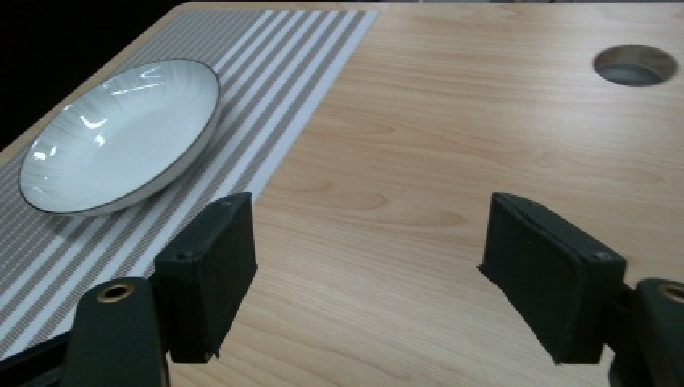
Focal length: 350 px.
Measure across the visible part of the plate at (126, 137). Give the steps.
True span ≈ 17.6 cm
Edges: (29, 203), (217, 78)
Span in pixels = √((217 - 29)² + (203 - 78)²) = 226 px
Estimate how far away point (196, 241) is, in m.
0.074
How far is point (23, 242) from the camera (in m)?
0.285
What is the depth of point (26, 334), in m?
0.230
